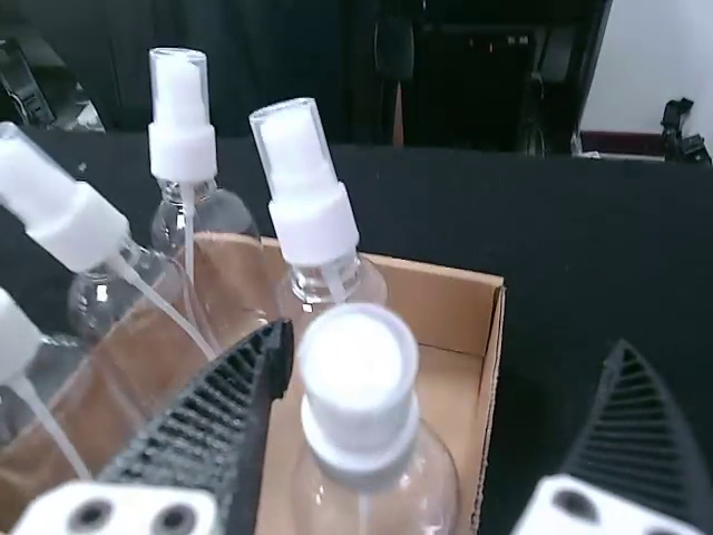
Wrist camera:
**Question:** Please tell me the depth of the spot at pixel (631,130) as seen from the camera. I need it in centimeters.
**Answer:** 164cm

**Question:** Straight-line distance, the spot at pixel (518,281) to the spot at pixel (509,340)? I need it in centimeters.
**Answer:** 5cm

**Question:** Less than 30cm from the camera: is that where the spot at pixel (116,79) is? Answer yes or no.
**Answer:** no

